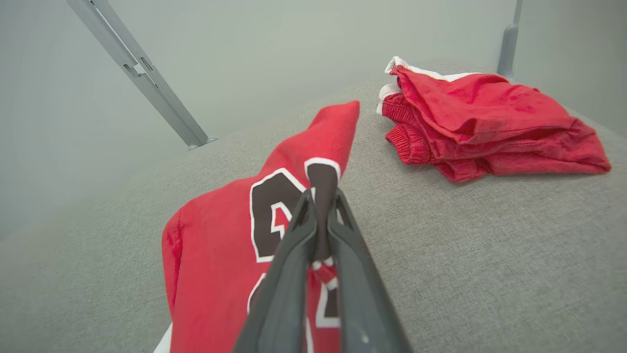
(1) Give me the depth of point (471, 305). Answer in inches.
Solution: 6 inches
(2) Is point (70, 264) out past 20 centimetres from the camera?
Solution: Yes
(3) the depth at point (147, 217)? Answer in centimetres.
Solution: 32 centimetres
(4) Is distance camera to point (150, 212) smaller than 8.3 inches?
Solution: No
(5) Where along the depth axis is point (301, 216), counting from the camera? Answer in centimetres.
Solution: 9 centimetres
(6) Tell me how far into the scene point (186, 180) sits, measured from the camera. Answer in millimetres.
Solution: 357 millimetres
